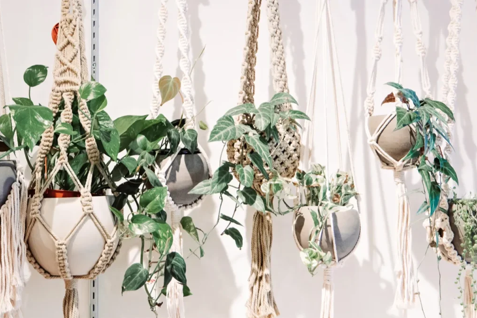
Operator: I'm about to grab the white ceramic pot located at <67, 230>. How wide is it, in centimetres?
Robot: 18.4 centimetres
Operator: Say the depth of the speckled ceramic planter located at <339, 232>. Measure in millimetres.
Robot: 1385 millimetres
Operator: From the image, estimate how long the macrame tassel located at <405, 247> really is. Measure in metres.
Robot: 0.306 metres
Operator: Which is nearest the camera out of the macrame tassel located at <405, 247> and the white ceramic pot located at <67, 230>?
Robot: the white ceramic pot
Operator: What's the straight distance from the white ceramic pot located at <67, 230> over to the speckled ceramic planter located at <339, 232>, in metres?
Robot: 0.559 metres
